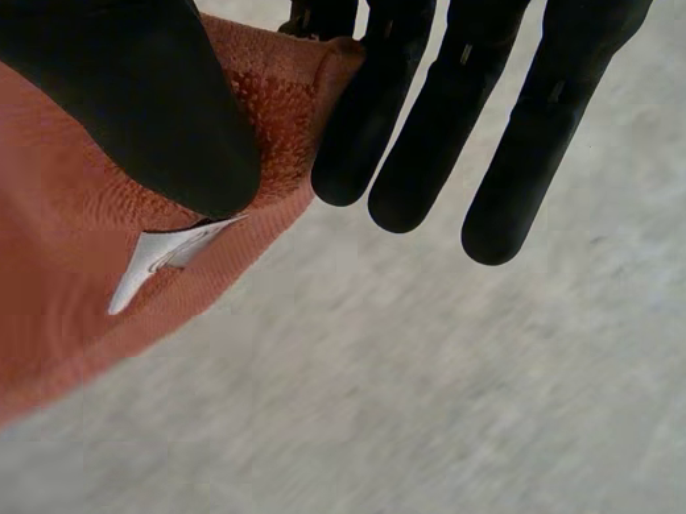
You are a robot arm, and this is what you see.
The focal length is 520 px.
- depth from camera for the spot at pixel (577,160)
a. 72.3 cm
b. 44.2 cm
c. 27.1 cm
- a
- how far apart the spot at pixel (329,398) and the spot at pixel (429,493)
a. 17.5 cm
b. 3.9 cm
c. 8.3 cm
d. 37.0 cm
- a
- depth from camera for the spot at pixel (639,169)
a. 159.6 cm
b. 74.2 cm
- b
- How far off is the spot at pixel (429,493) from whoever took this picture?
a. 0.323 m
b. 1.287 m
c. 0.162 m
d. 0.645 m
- d
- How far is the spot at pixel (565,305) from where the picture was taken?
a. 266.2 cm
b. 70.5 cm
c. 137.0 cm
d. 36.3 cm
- b
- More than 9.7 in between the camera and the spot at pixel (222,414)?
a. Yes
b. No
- a
